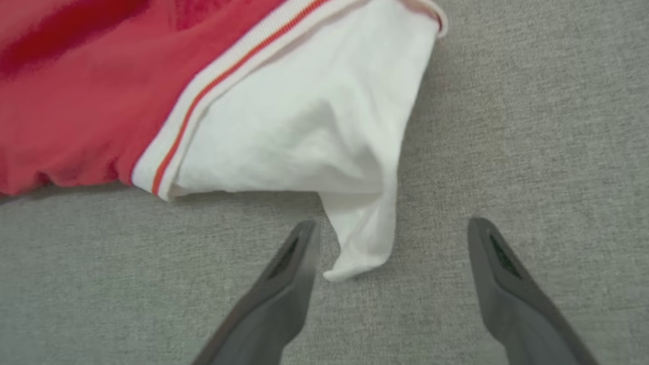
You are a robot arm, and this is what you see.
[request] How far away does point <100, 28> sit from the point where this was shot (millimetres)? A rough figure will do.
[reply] 250
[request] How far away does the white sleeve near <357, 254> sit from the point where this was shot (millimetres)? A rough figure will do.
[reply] 120
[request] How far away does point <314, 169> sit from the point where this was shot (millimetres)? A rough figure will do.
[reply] 109
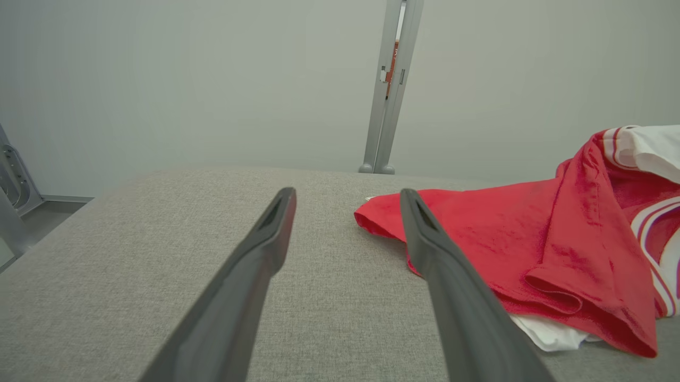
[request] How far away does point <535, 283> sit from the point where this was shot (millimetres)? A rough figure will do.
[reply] 218
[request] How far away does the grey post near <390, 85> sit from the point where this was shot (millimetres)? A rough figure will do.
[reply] 638
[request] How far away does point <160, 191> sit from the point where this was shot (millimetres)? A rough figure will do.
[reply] 334
